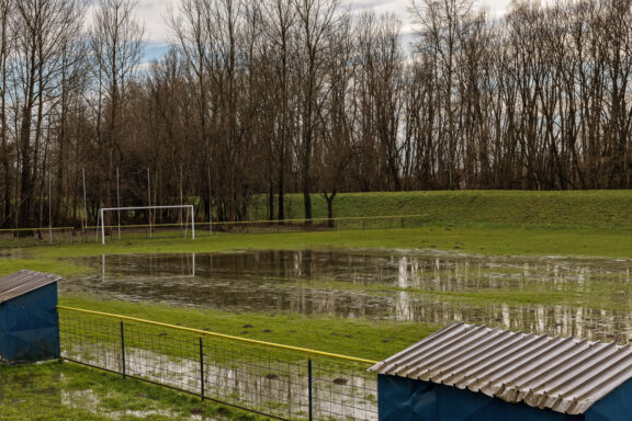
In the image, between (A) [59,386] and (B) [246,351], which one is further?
(B) [246,351]

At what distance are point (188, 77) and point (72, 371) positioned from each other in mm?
60354

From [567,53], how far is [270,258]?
47.9 metres

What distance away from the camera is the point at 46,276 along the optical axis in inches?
564

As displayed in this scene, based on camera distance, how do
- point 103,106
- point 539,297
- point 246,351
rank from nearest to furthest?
point 246,351, point 539,297, point 103,106

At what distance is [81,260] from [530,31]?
179ft

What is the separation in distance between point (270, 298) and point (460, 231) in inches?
1386

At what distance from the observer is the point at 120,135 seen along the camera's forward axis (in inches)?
2637

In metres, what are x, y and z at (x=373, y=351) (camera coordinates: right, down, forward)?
(1.09, 2.68, 14.46)

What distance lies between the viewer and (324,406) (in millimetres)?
11038

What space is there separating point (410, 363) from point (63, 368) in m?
7.95

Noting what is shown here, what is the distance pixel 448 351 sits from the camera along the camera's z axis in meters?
8.06

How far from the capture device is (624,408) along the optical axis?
671 centimetres

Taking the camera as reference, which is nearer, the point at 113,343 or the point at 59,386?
the point at 59,386

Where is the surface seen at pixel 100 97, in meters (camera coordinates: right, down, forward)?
(-18.24, -9.63, 63.56)

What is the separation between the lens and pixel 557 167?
74.4m

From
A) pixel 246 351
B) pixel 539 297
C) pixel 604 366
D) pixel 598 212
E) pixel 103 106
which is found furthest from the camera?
pixel 103 106

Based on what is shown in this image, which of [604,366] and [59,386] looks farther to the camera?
[59,386]

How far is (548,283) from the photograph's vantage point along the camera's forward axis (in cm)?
2553

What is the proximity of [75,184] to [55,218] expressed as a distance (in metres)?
3.77

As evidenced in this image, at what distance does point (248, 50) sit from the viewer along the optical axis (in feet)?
224

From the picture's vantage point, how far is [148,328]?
55.7 feet

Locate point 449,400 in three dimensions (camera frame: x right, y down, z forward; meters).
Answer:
(1.29, 1.85, 7.45)
